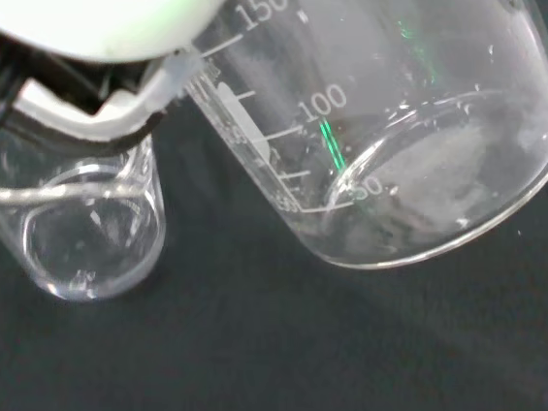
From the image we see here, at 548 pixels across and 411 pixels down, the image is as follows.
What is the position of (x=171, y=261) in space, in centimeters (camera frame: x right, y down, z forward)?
(-4.7, 2.6, 27.3)

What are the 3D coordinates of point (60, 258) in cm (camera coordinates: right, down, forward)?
(-9.6, 2.4, 26.8)

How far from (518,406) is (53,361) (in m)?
0.197

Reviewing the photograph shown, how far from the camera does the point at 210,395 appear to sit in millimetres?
247

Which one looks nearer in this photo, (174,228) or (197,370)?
(197,370)

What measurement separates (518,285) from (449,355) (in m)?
0.051

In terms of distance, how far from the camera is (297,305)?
26.9 cm

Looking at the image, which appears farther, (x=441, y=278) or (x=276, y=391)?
(x=441, y=278)

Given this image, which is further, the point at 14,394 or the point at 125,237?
the point at 125,237

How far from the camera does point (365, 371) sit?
25.8 cm

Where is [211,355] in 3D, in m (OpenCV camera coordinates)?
(-0.027, 0.064, 0.255)

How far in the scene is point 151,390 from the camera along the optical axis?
0.807 ft

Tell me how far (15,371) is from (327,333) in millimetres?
131

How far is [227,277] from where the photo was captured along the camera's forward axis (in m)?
0.272

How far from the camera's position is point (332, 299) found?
0.892 feet

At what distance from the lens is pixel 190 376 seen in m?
0.250

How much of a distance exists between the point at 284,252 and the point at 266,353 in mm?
48

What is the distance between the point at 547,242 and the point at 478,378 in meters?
0.081

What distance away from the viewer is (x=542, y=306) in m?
0.280

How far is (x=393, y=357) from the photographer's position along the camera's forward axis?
0.860 ft

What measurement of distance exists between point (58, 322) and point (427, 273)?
0.168 metres
